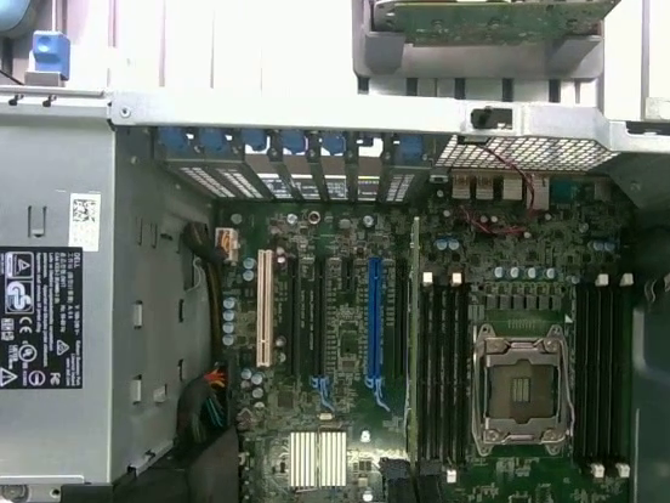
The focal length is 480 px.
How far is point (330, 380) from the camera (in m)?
0.366
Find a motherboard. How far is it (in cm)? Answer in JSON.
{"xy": [446, 328], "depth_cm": 37.0}
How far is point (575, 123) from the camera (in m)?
0.225
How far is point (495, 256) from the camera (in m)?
0.375
